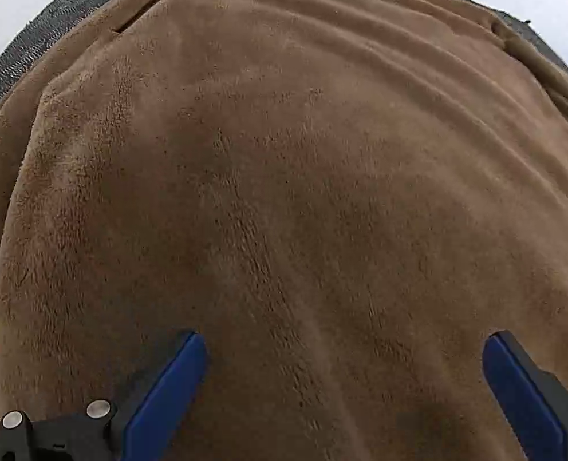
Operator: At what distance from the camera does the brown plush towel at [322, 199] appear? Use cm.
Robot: It's about 14cm away.
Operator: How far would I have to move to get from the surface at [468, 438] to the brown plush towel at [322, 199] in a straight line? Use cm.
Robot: Just about 11cm.
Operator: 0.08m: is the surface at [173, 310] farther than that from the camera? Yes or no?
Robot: yes
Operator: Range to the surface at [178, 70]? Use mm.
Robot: Close to 179mm.
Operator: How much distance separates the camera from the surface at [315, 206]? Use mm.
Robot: It's roughly 140mm from the lens.
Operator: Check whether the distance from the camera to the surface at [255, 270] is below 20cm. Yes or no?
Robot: yes
